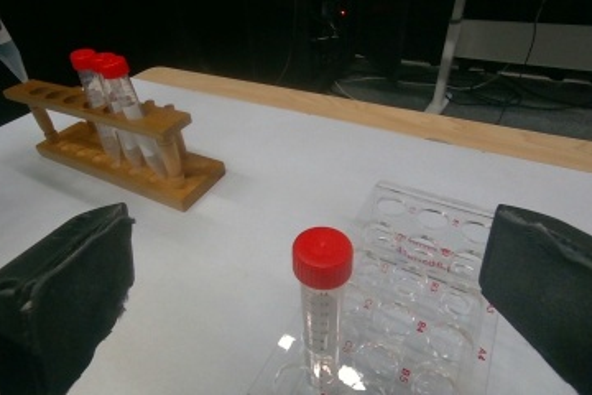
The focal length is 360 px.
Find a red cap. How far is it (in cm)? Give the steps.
Position in the image: (321, 249)
Opposite edges: (323, 227), (323, 288)
Size in pixels = 288 − 227 = 61 px
Actual size ≈ 2.1 cm
Distance from the camera = focal length × actual size ÷ size in pixels = 360 × 2.1 ÷ 61 = 12.4 cm
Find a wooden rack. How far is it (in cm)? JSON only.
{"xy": [73, 147], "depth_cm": 42.1}
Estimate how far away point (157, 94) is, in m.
0.551
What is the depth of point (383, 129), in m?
0.453
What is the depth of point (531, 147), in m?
0.394
